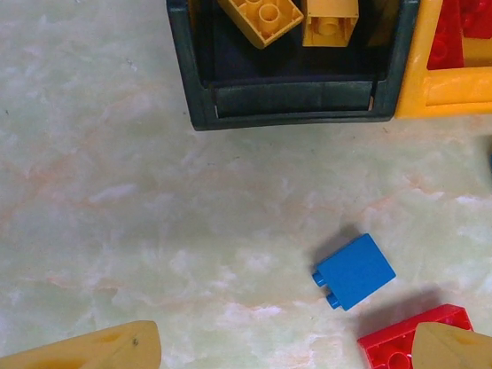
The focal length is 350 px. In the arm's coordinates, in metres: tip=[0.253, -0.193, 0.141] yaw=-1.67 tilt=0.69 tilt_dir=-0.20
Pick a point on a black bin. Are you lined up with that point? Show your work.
Black bin: pixel (291, 98)
Where the gripper would land if lowered straight down: (270, 291)
Gap right in the picture ≈ 0.009 m
Gap up in the picture ≈ 0.109 m
Picture right, in the arm's axes = (cos(yaw), sin(yaw)) = (cos(-1.67), sin(-1.67)) = (-0.099, -0.995)
Picture up, in the arm's axes = (-sin(yaw), cos(yaw)) = (0.995, -0.099)
Move = gap right × picture right + gap up × picture up = 0.009 × (-0.099, -0.995) + 0.109 × (0.995, -0.099) = (0.108, -0.020) m
New position = tip + move = (0.253, -0.193) + (0.108, -0.020) = (0.361, -0.213) m
Distance to move = √(0.108² + (-0.020)²) = 0.110 m
Lined up (within 0.02 m)? 0.110 ≥ 0.02, so no
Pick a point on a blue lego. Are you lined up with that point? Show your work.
Blue lego: pixel (355, 270)
Where the gripper would land if lowered straight down: (270, 291)
Gap right in the picture ≈ 0.050 m
Gap up in the picture ≈ 0.013 m
Picture right, in the arm's axes = (cos(yaw), sin(yaw)) = (cos(-1.67), sin(-1.67)) = (-0.099, -0.995)
Picture up, in the arm's axes = (-sin(yaw), cos(yaw)) = (0.995, -0.099)
Move = gap right × picture right + gap up × picture up = 0.050 × (-0.099, -0.995) + 0.013 × (0.995, -0.099) = (0.008, -0.051) m
New position = tip + move = (0.253, -0.193) + (0.008, -0.051) = (0.261, -0.244) m
Distance to move = √(0.008² + (-0.051)²) = 0.052 m
Lined up (within 0.02 m)? 0.052 ≥ 0.02, so no
